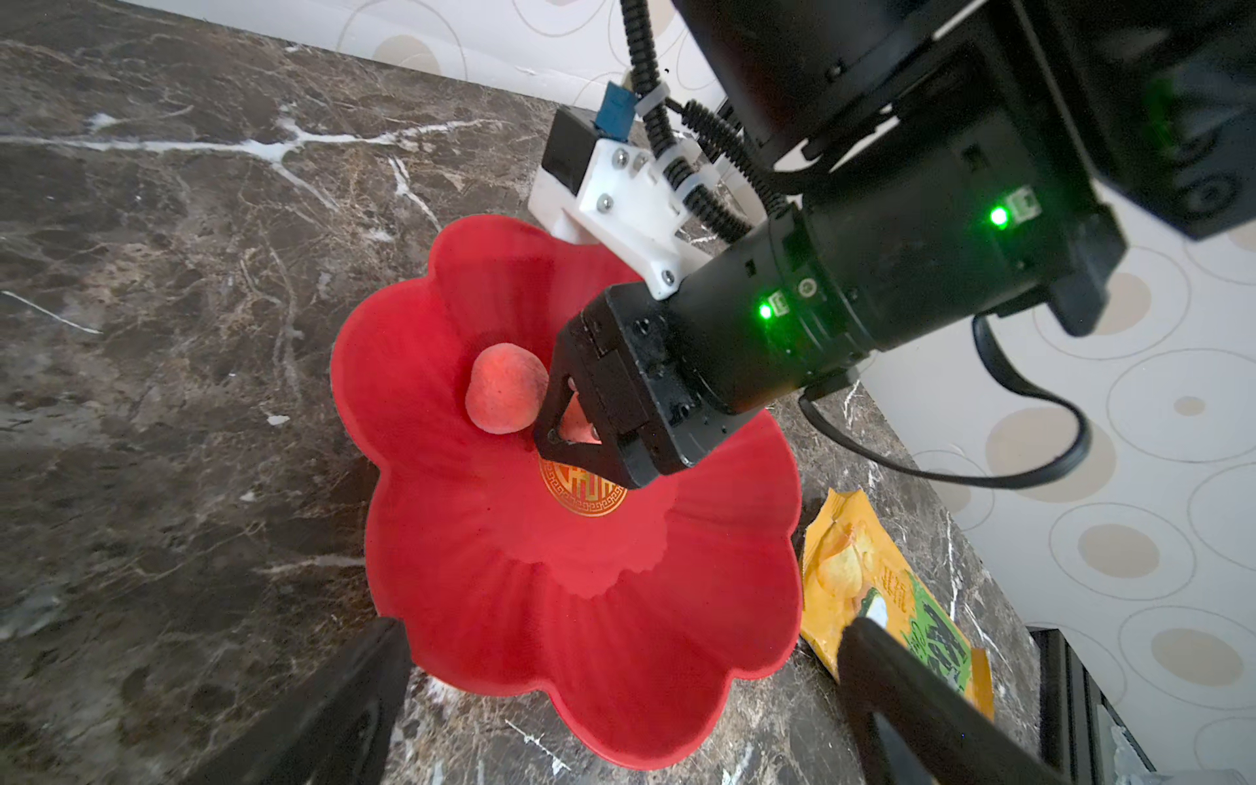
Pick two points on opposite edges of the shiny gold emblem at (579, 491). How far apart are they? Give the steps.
Physical size ≈ 4.7 cm
Opposite edges: (541, 475), (616, 508)
Size in pixels = sqrt((616 - 541)^2 + (508 - 475)^2) = 82 px
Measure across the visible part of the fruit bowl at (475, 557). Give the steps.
Physical size ≈ 21.1 cm
Opposite edges: (363, 302), (733, 682)
Size in pixels = sqrt((733 - 363)^2 + (682 - 302)^2) = 530 px
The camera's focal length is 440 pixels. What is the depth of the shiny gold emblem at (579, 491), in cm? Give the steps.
Distance = focal length * physical size / size in pixels = 440 * 4.7 / 82 = 25.2 cm
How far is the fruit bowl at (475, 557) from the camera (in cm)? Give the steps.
Distance = focal length * physical size / size in pixels = 440 * 21.1 / 530 = 17.5 cm
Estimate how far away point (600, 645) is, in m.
0.194
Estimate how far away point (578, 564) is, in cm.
22.6
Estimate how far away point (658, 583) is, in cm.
24.0
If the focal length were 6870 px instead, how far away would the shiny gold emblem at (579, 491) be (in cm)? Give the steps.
Distance = focal length * physical size / size in pixels = 6870 * 4.7 / 82 = 393.8 cm
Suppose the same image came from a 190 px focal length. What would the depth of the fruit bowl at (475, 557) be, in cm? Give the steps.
Distance = focal length * physical size / size in pixels = 190 * 21.1 / 530 = 7.6 cm
